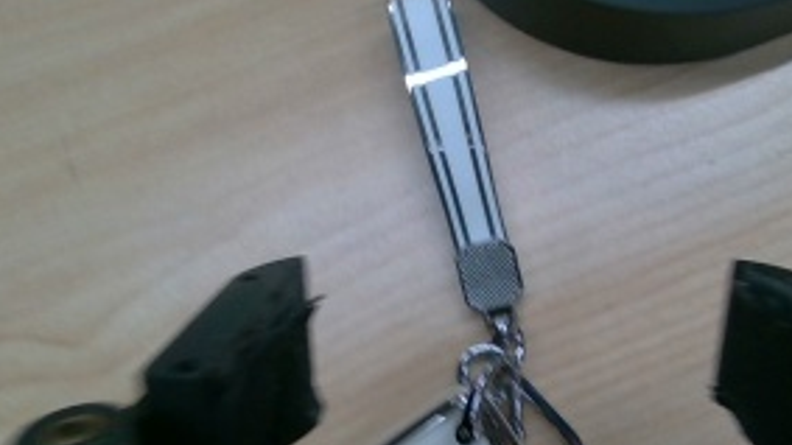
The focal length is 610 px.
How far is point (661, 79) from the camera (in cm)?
17.3
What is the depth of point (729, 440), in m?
0.164
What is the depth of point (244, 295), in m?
0.087
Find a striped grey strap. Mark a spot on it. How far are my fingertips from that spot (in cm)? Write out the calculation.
Where the fingertips would meet: pixel (510, 299), depth: about 11.2 cm
Striped grey strap: pixel (437, 79), depth: about 15.5 cm
Ahead = object depth - fingertip depth = 15.5 - 11.2 = 4.3 cm
Right of the fingertips: about -1.5 cm
Down from the fingertips: about -5.5 cm
Straight-line distance = sqrt(ahead^2 + right^2 + down^2) = sqrt(4.3^2 + (-1.5)^2 + (-5.5)^2) = 7.1 cm
